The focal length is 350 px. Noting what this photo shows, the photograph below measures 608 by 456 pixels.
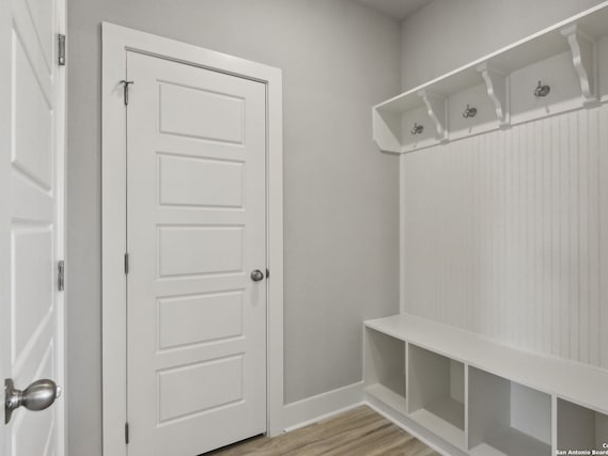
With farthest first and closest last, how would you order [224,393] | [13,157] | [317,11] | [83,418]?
[317,11]
[224,393]
[83,418]
[13,157]

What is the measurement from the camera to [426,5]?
2.42 metres

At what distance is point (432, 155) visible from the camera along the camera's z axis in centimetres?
238

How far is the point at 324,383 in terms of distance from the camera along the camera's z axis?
227 cm

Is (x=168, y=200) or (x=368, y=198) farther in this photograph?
(x=368, y=198)

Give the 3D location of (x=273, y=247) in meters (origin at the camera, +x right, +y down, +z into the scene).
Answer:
(-0.18, 0.11, 2.06)

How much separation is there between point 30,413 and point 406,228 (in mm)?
2289

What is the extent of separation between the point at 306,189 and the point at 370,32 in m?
1.25

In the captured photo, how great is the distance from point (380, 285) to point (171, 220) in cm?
150

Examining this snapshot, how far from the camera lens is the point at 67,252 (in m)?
1.53

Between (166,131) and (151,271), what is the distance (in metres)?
0.70

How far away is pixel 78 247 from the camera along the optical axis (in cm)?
156

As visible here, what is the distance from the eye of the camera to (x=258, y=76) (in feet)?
6.59

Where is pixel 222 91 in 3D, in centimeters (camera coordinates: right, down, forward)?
(-44, -74, 191)

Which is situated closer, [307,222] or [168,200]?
[168,200]

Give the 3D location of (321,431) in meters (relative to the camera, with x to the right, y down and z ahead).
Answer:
(0.10, 1.22, 2.09)

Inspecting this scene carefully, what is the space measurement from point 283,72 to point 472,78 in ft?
3.60

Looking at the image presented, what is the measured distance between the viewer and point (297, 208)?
218cm

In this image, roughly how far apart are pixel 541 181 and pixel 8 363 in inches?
84.2

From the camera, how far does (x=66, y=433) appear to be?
1492mm

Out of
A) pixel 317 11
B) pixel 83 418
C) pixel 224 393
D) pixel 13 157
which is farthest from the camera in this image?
pixel 317 11

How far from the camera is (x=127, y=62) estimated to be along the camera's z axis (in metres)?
1.66

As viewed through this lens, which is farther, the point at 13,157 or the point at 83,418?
the point at 83,418
